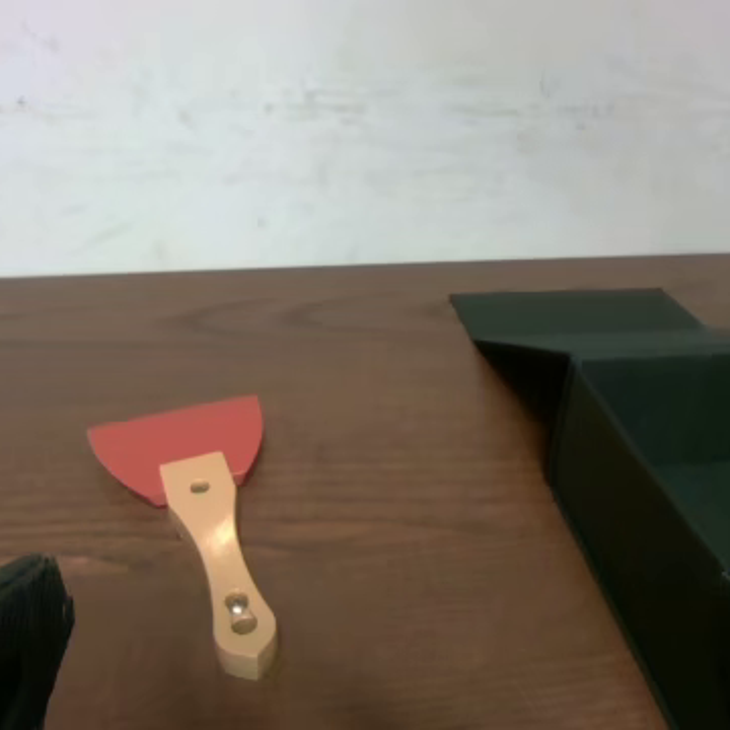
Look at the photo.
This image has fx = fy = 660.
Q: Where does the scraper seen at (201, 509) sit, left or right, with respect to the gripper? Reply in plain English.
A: Compared with the jaws, the scraper seen at (201, 509) is off to the left.
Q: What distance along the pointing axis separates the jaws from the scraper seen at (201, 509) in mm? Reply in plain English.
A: The forward distance from the fingertips along the gripper's pointing direction to the scraper seen at (201, 509) is 187 mm.
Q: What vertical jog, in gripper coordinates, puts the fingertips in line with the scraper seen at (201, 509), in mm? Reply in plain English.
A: The up/down move of the end effector in its own frame that lines it up with the scraper seen at (201, 509) is 132 mm down.
